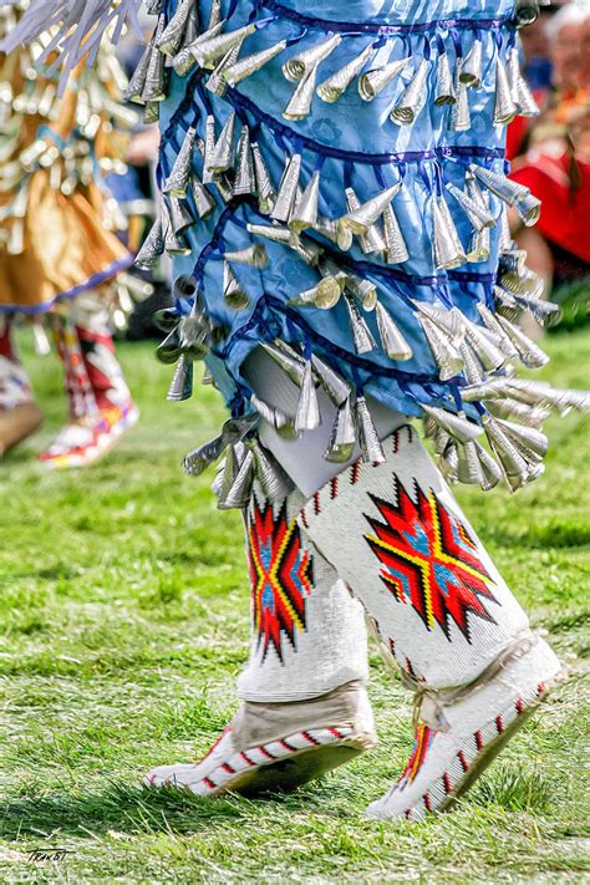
At what distance from the camera does the silver cone fringe at (308, 402) appear? 2.13 m
What's the length of the vector from the silver cone fringe at (308, 402) to the spot at pixel (217, 122)? 0.31 m
Which is closer: the spot at pixel (154, 626), the spot at pixel (402, 270)? the spot at pixel (402, 270)
Range to the spot at pixel (77, 639)? 3.00 m
Depth estimate for the spot at pixel (217, 122), please. 2.15 m
